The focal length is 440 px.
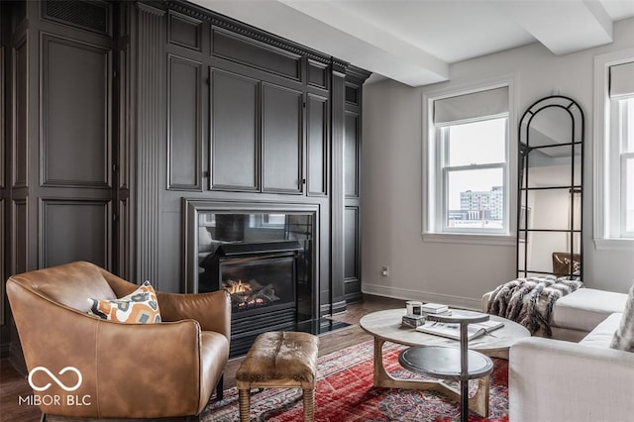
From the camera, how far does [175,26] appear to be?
3.26 meters

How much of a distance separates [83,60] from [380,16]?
7.72ft

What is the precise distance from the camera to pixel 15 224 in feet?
10.0

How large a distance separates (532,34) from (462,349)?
2987mm

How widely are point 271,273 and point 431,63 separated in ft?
8.98

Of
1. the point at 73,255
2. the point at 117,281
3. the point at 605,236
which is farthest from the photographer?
the point at 605,236

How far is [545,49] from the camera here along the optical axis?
4246 millimetres

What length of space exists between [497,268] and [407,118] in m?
2.01

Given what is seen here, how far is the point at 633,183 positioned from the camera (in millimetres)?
3855

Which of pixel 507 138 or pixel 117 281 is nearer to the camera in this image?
pixel 117 281

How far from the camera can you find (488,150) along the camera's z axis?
473cm

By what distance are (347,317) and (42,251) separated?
2.74 metres

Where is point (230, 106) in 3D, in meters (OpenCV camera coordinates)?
(-0.70, -0.85, 3.59)

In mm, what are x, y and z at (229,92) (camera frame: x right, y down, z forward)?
(-710, -959, 3584)

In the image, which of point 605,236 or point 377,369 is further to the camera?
point 605,236

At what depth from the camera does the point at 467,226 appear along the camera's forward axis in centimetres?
491

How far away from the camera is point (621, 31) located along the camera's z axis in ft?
12.5

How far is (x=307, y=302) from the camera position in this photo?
4.25 metres

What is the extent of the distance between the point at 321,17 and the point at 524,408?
2960 mm

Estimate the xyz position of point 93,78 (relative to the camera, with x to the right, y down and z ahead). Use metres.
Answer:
(-1.55, -0.92, 3.07)

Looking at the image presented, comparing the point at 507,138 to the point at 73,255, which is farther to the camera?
the point at 507,138

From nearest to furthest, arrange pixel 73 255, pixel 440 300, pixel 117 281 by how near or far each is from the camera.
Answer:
1. pixel 117 281
2. pixel 73 255
3. pixel 440 300

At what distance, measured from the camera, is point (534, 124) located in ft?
14.1
